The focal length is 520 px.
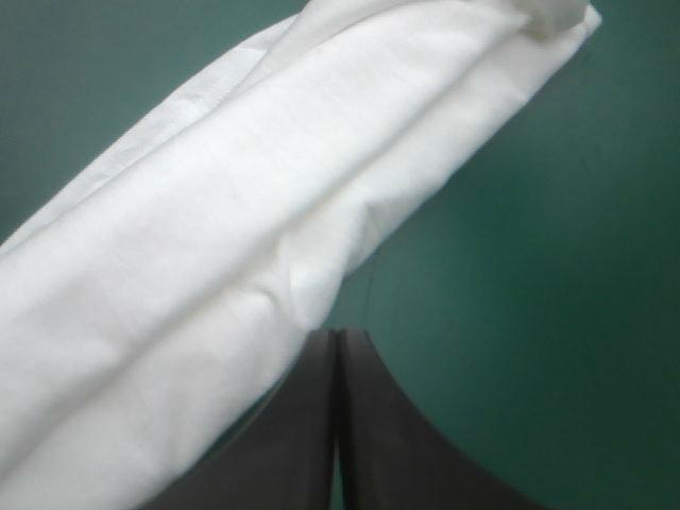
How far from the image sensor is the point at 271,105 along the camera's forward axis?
0.781ft

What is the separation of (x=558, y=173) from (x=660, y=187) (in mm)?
63

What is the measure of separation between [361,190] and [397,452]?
17.9 centimetres

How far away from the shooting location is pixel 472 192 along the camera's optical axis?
10.52 inches

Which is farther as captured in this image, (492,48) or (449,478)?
(492,48)

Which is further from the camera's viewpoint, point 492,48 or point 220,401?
point 492,48

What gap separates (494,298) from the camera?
258 millimetres

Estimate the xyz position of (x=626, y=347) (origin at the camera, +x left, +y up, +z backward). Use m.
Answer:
(-0.147, -0.060, -0.269)

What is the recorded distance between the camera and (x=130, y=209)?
21.3 centimetres

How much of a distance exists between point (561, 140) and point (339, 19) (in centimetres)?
13.6

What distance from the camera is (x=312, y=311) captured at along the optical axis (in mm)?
229

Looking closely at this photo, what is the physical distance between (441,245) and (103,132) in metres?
0.163

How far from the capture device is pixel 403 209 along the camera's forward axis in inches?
9.92

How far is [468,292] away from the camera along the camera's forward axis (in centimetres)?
25.5

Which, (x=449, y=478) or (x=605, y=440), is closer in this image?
(x=449, y=478)

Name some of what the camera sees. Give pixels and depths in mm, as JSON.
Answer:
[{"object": "T-shirt", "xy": [245, 213], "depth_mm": 224}]

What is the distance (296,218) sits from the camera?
0.762 feet

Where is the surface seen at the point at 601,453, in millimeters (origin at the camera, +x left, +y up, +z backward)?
(-127, -107, -253)
